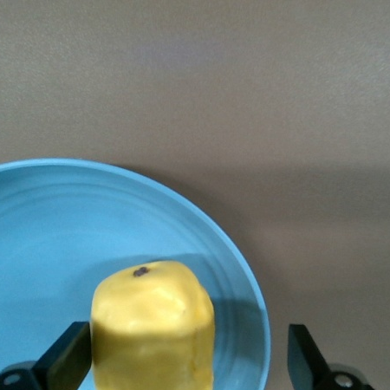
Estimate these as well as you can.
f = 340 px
**Question:** Is the fingertip distance to the potato at (154, 345) shorter than 10mm?
**Answer:** no

